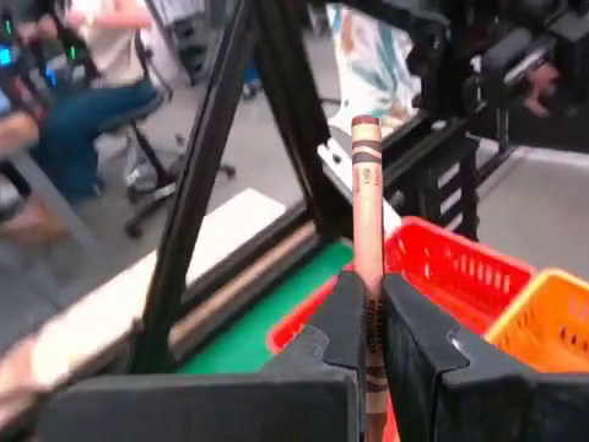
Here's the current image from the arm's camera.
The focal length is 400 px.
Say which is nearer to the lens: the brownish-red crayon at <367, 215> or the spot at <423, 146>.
The brownish-red crayon at <367, 215>.
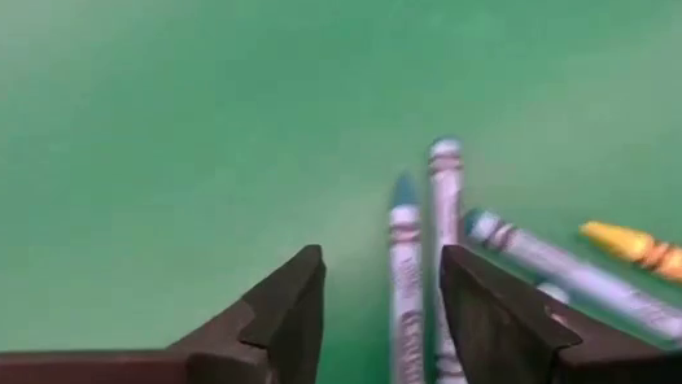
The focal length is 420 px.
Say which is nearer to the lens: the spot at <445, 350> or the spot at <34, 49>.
The spot at <445, 350>.
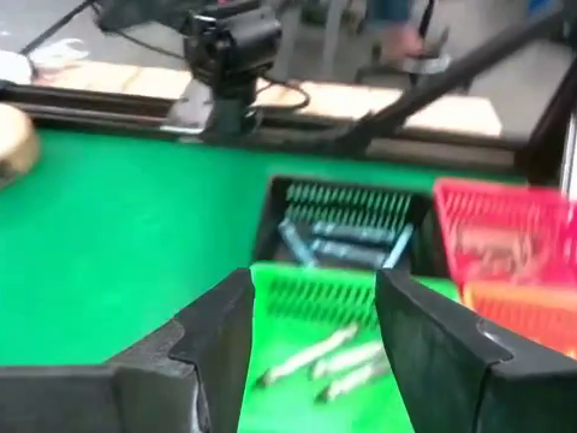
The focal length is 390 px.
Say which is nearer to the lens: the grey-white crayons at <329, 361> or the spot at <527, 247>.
The grey-white crayons at <329, 361>.
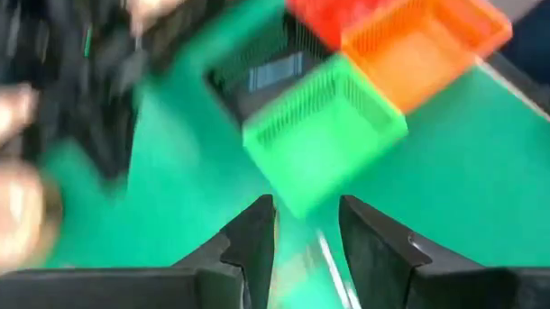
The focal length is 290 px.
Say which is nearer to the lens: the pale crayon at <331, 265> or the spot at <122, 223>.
The pale crayon at <331, 265>.
